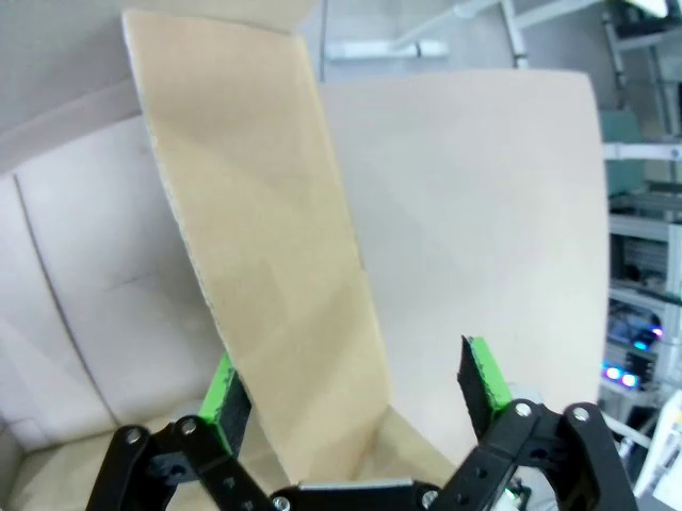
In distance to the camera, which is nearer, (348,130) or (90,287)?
(90,287)

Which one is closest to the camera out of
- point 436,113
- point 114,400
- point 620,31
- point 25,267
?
point 25,267

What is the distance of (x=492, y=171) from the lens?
1.261ft

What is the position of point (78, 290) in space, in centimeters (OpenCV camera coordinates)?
(-21.1, 2.1, 26.2)

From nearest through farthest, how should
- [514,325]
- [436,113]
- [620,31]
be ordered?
[436,113] → [514,325] → [620,31]

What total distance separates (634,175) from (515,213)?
175.1 centimetres

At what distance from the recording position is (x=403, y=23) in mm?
1203

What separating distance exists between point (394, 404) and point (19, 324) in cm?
37.4

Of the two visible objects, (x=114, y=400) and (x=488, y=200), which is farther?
(x=488, y=200)

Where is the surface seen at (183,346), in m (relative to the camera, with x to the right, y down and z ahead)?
(-0.130, 0.069, 0.300)

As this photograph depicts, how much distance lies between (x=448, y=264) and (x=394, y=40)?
103.7 cm

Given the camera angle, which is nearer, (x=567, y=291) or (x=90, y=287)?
(x=90, y=287)

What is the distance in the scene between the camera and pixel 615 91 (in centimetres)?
160.3

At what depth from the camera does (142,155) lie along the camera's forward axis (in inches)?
10.32

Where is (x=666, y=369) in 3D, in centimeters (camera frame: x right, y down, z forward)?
(120.5, 39.4, 102.6)

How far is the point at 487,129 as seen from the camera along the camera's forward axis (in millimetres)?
374

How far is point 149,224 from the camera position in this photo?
0.274 m

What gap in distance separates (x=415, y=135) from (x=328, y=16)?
1.032 meters

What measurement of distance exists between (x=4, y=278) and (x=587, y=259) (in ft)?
2.186

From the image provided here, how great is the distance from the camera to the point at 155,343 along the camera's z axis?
29.1 centimetres

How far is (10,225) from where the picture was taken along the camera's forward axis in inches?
9.10

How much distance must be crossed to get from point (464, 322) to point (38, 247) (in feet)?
1.362

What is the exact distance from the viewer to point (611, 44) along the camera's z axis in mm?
1557
